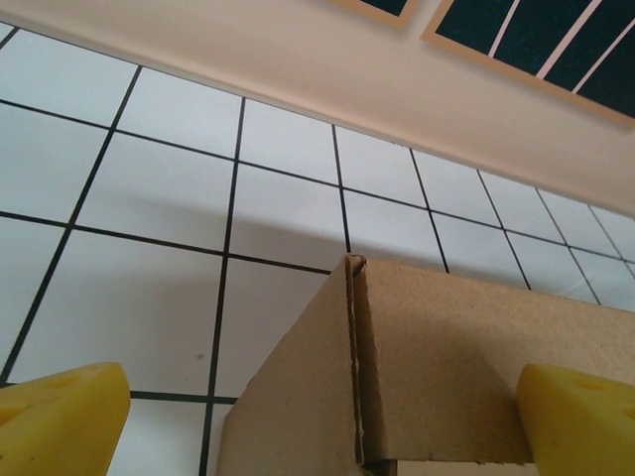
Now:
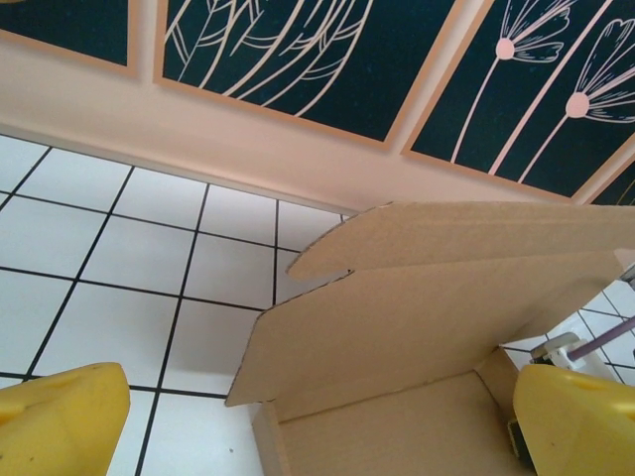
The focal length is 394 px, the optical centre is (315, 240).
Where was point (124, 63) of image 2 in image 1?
out of view
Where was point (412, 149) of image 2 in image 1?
[437, 31]
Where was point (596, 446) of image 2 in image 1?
on the gripper
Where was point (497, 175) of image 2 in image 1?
[547, 79]
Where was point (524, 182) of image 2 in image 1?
[579, 93]
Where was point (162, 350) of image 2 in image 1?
[23, 311]
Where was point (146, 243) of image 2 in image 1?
[23, 139]
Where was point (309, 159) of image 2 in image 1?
[290, 39]
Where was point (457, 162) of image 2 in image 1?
[498, 56]
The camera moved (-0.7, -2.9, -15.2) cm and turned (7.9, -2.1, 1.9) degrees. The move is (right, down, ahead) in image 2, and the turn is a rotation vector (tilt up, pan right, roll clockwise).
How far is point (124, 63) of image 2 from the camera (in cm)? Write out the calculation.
Match in image 1: out of view, so can't triangulate
Depth by eye ~ 47.5 cm
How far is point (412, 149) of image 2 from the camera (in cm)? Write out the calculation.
Match in image 1: (437, 31)
Lens distortion: small
With the camera's turn undone = (437, 31) rotated by (-7.9, 2.1, -1.9) degrees = (439, 90)
Parallax in y = 90 - 149 = -59 px
Pixels from centre = 90 - 240 = -150 px
Depth = (focal length * move down - pixels from centre * move ahead) / parallax = (394 * (-2.9) - (-150) * (-15.2)) / (-59) = (-1142.6 - 2280) / (-59) = -3422.6 / (-59) = 58.0 cm
